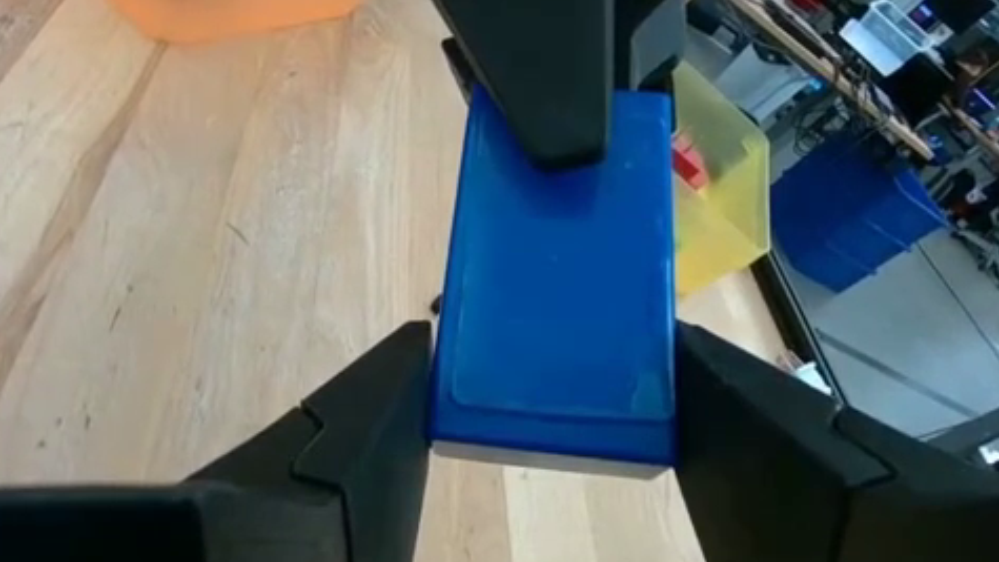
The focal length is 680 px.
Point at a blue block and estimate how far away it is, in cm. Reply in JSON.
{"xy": [554, 342], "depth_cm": 9.6}
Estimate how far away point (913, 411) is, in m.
3.001
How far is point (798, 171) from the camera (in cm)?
338.4
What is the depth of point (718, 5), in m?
2.783
